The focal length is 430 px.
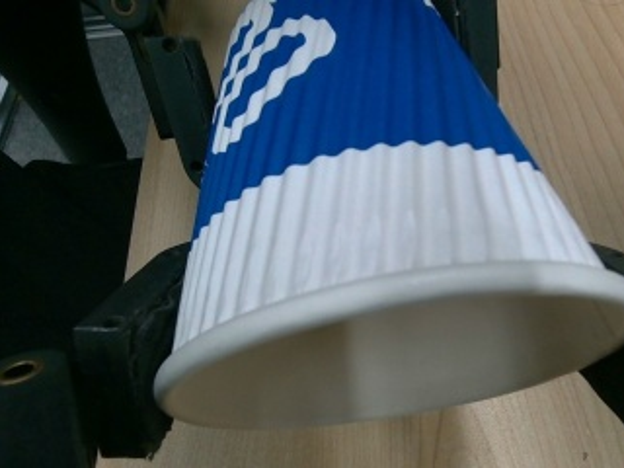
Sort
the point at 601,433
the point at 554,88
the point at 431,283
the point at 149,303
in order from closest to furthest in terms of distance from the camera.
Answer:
the point at 431,283 < the point at 149,303 < the point at 601,433 < the point at 554,88

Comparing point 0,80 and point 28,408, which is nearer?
point 28,408

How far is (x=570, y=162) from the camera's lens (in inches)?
7.36

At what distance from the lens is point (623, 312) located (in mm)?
57

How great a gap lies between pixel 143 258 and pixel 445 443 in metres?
0.144

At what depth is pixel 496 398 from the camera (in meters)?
0.148

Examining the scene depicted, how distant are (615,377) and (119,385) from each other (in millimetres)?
82

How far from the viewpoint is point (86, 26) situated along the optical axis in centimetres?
128.0

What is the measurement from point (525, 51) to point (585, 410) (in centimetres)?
18.1

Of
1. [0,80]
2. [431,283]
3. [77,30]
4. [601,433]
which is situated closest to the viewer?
[431,283]

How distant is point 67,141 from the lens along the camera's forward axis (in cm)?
43.5

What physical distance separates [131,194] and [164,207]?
0.116 m

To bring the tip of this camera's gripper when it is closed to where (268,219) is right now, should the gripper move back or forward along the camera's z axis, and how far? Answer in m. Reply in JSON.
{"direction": "back", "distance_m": 0.055}

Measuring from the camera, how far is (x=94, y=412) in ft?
0.208

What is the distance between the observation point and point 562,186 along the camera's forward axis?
18.2 cm

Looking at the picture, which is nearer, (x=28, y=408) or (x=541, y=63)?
(x=28, y=408)

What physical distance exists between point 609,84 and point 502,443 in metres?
0.183

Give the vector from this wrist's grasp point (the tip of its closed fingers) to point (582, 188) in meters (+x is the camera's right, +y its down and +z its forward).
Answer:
(0.103, -0.027, 0.069)

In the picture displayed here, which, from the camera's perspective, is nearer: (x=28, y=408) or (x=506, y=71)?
(x=28, y=408)

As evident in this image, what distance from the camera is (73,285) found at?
0.704 ft

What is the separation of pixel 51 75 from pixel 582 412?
0.436 meters

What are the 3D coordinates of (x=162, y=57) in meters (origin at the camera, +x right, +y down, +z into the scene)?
(-0.036, -0.043, 0.106)

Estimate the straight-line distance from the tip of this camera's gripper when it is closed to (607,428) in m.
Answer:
0.109

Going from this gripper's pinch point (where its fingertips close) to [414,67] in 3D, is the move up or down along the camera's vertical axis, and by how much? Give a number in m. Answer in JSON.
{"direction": "up", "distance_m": 0.032}

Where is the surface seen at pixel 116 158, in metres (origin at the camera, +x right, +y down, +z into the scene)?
(-0.206, -0.080, 0.466)

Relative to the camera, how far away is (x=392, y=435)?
14.8 cm

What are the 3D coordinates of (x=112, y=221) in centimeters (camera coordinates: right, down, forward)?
(-11.9, -0.8, 26.5)
